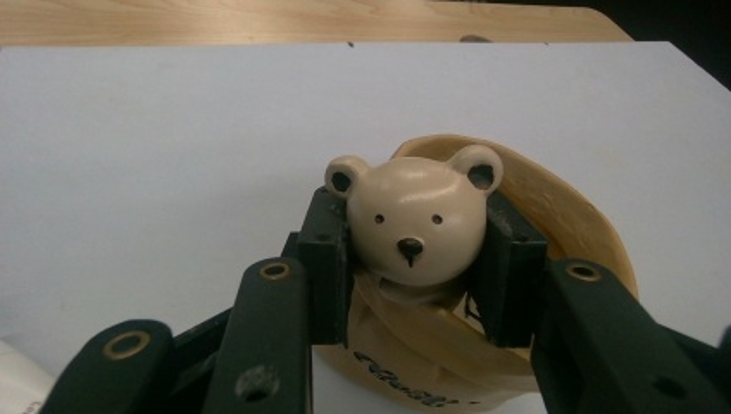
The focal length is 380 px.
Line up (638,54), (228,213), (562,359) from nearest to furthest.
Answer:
1. (562,359)
2. (228,213)
3. (638,54)

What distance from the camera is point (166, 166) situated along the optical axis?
0.589 ft

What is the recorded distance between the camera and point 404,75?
269 millimetres

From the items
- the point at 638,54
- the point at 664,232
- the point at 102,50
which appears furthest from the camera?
the point at 638,54

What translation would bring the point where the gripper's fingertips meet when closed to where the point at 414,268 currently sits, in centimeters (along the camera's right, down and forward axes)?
(0.1, 1.1, -3.1)

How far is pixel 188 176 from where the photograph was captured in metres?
0.179

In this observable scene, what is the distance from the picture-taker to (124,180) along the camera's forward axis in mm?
170

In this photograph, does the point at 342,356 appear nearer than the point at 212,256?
Yes

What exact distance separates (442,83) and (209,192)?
183 mm

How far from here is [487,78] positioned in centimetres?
29.3

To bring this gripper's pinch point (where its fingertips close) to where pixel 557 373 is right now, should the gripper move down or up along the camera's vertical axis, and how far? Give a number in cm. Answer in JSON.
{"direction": "down", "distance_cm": 2.8}

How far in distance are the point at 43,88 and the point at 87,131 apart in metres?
0.037

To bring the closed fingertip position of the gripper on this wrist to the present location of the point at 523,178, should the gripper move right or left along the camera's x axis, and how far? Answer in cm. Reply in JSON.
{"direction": "right", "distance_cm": 3.9}

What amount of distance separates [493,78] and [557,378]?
0.898 ft

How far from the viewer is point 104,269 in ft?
0.479

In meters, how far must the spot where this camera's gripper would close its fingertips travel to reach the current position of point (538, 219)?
0.046

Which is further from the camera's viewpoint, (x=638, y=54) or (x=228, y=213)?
(x=638, y=54)

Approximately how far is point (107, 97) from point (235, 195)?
0.090 meters

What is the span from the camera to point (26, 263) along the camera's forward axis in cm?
14.1

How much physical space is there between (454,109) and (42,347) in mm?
247

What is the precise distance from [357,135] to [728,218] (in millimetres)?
273

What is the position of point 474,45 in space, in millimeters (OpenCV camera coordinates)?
(93, -138, 318)

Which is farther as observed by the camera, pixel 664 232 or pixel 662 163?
pixel 662 163

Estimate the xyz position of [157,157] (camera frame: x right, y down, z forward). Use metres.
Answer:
(-0.101, -0.024, 0.181)

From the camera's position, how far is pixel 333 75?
0.249 meters

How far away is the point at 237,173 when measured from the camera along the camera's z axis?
0.614ft

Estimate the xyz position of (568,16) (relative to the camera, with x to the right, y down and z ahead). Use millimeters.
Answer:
(247, -233, 453)
